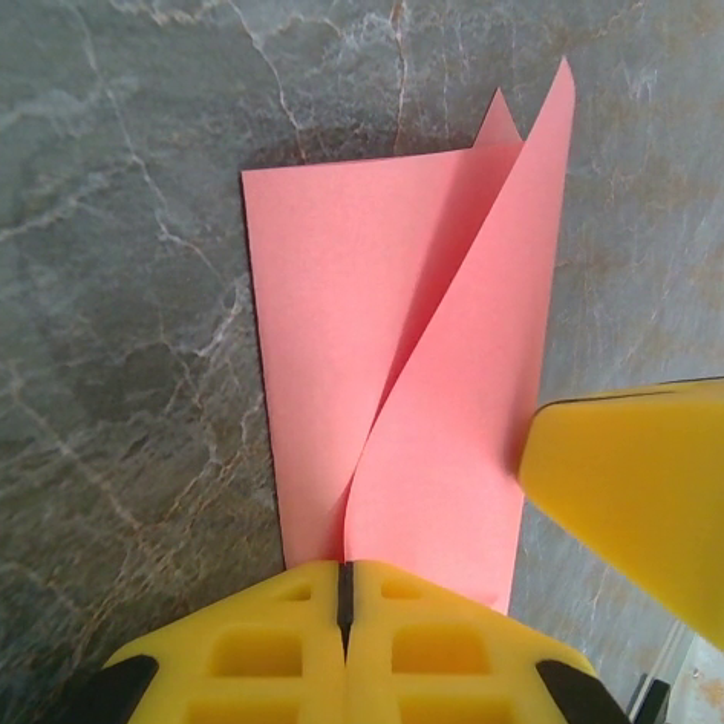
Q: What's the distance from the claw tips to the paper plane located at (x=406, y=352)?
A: I estimate 3.9 centimeters.
